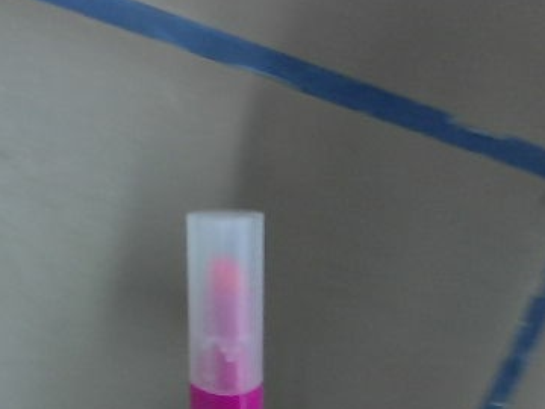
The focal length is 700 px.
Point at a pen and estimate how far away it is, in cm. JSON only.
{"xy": [224, 241], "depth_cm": 14.1}
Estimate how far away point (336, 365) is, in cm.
26.8
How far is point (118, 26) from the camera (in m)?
0.236
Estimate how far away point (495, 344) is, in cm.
27.1
